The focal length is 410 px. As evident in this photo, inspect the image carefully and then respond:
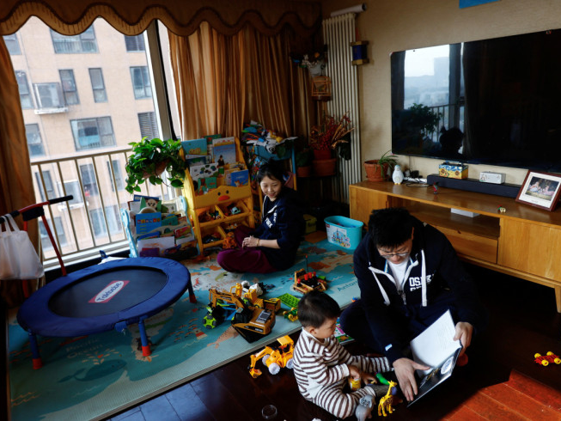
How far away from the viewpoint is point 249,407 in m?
1.92

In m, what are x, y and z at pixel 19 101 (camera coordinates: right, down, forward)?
(-1.96, -0.82, 3.13)

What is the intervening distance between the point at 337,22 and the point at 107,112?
2.48m

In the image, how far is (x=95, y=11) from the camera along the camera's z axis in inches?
126

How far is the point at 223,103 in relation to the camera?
13.1 ft

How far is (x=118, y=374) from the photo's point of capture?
2.23m

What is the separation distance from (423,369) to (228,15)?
3.40 m

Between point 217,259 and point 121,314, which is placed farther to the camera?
point 217,259

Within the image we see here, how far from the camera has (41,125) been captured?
12.4ft

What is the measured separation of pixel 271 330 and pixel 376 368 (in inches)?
28.4

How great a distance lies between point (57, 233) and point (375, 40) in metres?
3.46

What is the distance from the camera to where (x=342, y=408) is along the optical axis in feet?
5.69

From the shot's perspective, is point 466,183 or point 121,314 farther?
point 466,183

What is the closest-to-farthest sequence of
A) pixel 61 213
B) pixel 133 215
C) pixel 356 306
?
1. pixel 356 306
2. pixel 133 215
3. pixel 61 213

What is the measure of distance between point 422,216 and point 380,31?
178cm

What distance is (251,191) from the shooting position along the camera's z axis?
398 centimetres

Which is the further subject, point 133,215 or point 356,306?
point 133,215

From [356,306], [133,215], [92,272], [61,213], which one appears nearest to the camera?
[356,306]

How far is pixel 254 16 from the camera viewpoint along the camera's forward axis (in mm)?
3944

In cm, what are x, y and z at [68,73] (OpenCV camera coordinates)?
(-199, -129, 391)

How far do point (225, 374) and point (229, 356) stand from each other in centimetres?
14

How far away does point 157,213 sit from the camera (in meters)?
3.49

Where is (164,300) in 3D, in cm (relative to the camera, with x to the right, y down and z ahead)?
(-68, 53, 243)
